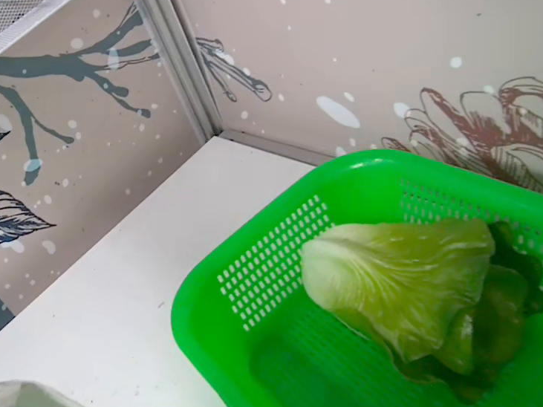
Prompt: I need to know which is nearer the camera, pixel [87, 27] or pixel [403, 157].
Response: Depth-wise, of pixel [87, 27] and pixel [403, 157], the nearer is pixel [403, 157].

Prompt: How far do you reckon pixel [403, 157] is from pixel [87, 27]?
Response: The estimated distance from pixel [87, 27] to pixel [403, 157] is 19.0in.

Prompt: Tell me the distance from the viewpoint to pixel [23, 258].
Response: Along the camera's viewing axis, pixel [23, 258] is 29.0in out.

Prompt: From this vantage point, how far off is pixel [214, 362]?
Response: In camera coordinates, pixel [214, 362] has a depth of 16.3in.

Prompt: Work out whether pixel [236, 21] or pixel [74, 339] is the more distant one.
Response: Of pixel [236, 21] and pixel [74, 339], the one farther from the camera is pixel [236, 21].

